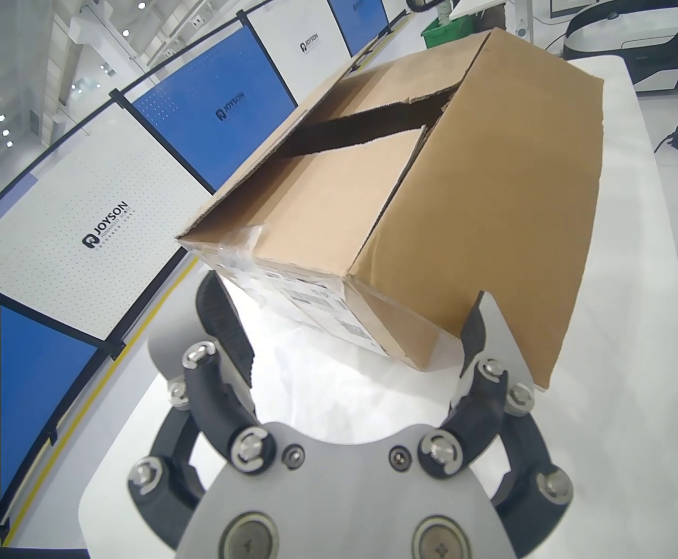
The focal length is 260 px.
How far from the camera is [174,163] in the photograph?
2025 mm

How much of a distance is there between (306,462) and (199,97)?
2846 millimetres

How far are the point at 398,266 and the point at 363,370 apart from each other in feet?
0.57

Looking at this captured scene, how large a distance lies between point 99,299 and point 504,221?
8.303 ft

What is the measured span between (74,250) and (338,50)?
3.54m

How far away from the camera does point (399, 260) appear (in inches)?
4.70

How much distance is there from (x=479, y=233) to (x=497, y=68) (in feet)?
0.45

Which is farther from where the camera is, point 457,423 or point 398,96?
point 398,96

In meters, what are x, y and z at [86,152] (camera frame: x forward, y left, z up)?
(1.598, 1.779, 0.874)

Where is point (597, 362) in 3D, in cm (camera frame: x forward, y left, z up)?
(17.9, -19.2, -6.4)

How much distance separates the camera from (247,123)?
241.7 cm

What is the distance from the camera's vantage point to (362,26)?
328.8cm

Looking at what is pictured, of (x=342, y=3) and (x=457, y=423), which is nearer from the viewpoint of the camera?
(x=457, y=423)

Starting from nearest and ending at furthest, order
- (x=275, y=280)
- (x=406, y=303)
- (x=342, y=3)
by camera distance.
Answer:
(x=406, y=303), (x=275, y=280), (x=342, y=3)

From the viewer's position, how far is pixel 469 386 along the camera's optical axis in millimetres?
78

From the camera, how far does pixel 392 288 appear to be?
116 mm

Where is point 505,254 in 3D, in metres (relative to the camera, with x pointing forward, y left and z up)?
(0.151, -0.096, 0.015)

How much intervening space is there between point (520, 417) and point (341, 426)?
20.1 cm

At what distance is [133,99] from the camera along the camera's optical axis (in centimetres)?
173.6

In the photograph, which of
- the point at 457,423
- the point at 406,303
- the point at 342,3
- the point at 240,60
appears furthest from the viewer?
the point at 342,3

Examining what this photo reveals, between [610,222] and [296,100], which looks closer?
[610,222]

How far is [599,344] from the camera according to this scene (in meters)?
0.18

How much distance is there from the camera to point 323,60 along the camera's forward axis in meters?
2.93
